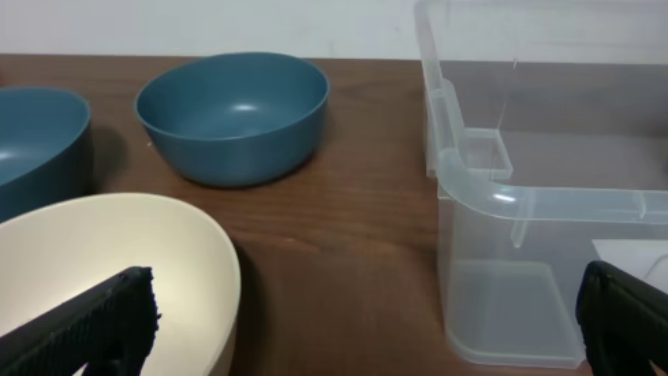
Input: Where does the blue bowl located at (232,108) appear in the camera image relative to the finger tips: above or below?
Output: above
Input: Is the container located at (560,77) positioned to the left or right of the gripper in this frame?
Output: right
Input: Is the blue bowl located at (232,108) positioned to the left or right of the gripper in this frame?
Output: left
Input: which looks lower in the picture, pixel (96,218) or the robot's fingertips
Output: the robot's fingertips
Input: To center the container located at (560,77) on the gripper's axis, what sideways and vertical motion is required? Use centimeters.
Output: 18.7 right, 6.3 down
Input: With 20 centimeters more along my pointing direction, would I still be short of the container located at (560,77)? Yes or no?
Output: yes
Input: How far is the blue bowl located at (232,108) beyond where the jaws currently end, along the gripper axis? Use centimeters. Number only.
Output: 36.0
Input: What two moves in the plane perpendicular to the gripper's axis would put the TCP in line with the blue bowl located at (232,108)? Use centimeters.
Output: 13.3 left, 11.3 down
